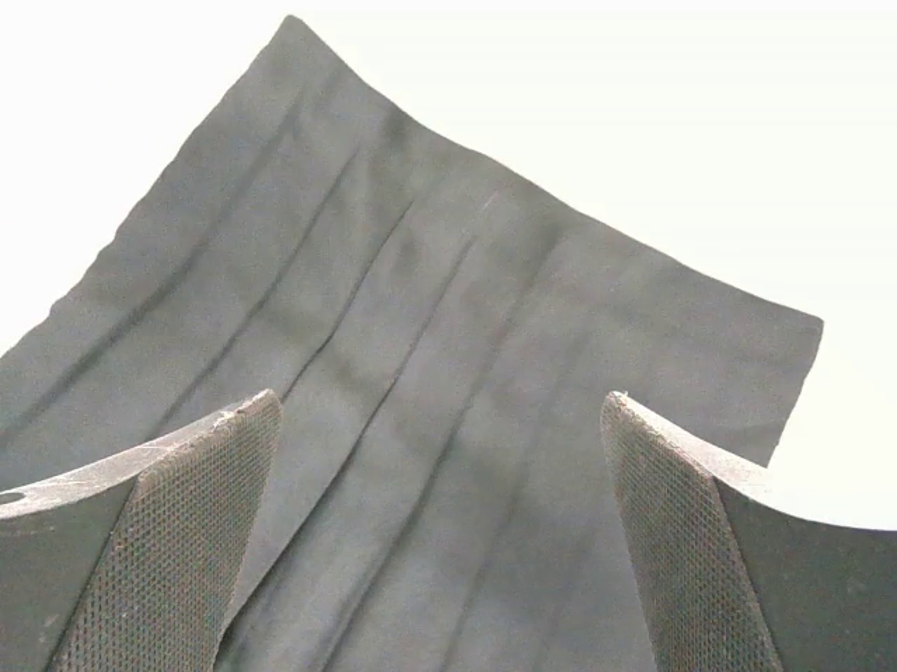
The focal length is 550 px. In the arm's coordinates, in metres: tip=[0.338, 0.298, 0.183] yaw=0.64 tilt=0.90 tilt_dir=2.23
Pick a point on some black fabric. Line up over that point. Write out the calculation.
Black fabric: pixel (440, 321)
Where the gripper would land: (463, 375)
Offset right in the picture ≈ -0.013 m
Offset up in the picture ≈ 0.032 m
Picture right, in the arm's axes = (cos(yaw), sin(yaw)) = (cos(0.64), sin(0.64)) = (0.802, 0.597)
Picture up, in the arm's axes = (-sin(yaw), cos(yaw)) = (-0.597, 0.802)
Move = offset right · picture right + offset up · picture up = -0.013 · (0.802, 0.597) + 0.032 · (-0.597, 0.802) = (-0.030, 0.018) m
New position = tip + move = (0.338, 0.298) + (-0.030, 0.018) = (0.308, 0.316) m
Distance to move = √((-0.030)² + 0.018²) = 0.035 m
Lined up before moving (within 0.02 m)? 0.035 ≥ 0.02, so no
